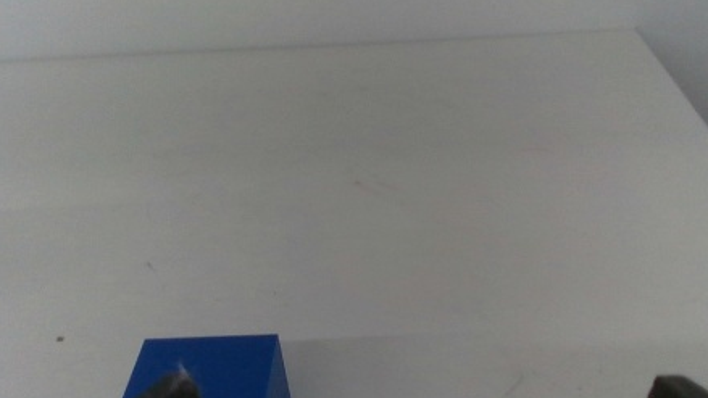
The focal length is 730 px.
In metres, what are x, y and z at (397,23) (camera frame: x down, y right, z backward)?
(-0.149, 0.037, -0.624)

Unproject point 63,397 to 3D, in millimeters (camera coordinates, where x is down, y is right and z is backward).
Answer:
(90, -132, -336)

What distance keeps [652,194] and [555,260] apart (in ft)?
0.285

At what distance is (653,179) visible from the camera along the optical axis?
43.9cm

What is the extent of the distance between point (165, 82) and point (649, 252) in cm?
38.9

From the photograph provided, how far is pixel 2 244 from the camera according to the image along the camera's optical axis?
433 mm

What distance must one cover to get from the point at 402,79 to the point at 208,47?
0.178m

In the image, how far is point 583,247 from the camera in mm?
394

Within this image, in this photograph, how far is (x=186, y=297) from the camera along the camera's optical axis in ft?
1.262

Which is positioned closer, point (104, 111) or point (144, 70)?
point (104, 111)

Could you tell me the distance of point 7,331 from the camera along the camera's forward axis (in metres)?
0.374

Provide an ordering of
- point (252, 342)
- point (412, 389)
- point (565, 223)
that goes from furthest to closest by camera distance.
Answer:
point (565, 223) → point (412, 389) → point (252, 342)

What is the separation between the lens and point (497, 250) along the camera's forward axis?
397 mm

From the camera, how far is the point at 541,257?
389mm

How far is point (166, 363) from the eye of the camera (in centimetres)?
27.4

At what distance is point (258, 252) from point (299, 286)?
0.039 meters

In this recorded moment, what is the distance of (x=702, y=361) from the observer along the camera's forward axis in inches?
12.69

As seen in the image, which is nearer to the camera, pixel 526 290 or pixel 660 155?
pixel 526 290

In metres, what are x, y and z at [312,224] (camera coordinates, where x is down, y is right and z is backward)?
(0.015, -0.024, -0.427)

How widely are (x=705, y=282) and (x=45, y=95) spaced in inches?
19.25

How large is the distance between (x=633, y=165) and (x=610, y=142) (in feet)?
0.098

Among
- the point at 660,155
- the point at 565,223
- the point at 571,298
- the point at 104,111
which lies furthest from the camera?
the point at 104,111

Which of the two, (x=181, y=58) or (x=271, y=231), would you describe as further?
(x=181, y=58)
